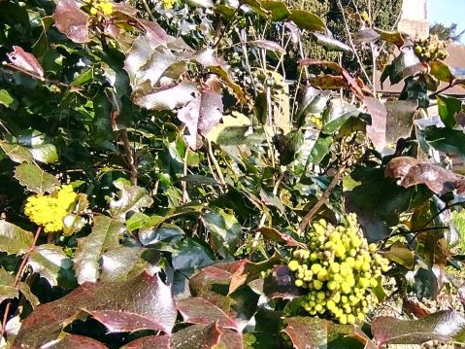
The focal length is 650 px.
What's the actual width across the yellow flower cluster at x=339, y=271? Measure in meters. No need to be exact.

Around 0.04 meters across.

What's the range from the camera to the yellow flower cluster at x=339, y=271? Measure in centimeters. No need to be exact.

About 30 centimeters from the camera.

